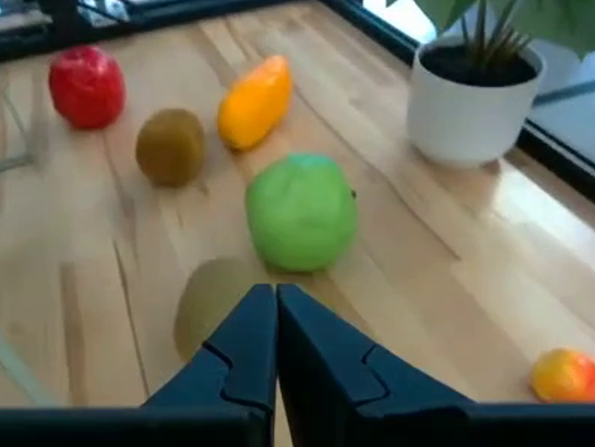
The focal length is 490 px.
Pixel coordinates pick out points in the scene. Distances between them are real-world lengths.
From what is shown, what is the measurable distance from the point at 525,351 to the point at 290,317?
0.27 meters

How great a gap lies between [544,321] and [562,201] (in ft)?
0.41

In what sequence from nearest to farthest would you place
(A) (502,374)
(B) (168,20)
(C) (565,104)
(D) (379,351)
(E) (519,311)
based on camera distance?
(D) (379,351), (A) (502,374), (E) (519,311), (B) (168,20), (C) (565,104)

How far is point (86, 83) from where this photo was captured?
1.482 feet

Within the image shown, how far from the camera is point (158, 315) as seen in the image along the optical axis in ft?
1.05

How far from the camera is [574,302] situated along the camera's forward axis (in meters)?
0.34

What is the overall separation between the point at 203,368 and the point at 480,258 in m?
0.33

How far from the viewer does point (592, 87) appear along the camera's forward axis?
87.39 inches

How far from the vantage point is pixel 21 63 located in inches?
23.91

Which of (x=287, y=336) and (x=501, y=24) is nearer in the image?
(x=287, y=336)

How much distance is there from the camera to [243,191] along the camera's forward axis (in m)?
0.42

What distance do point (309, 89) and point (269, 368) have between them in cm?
50.3

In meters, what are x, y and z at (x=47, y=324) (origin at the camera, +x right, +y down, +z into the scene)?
(-0.171, 0.069, 0.313)

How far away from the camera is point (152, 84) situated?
55.6 cm

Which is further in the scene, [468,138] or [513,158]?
[513,158]

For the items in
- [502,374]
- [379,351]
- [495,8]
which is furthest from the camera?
[502,374]

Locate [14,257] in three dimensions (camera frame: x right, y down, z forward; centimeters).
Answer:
(-22.3, 2.7, 35.7)

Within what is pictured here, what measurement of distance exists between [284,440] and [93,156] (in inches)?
12.79

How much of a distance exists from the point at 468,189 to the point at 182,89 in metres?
0.33

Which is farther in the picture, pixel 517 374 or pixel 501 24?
pixel 501 24

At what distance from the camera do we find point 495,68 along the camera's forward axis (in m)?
0.40

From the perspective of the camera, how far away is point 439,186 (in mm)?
418

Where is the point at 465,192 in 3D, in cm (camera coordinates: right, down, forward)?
(13.3, -2.5, 41.3)
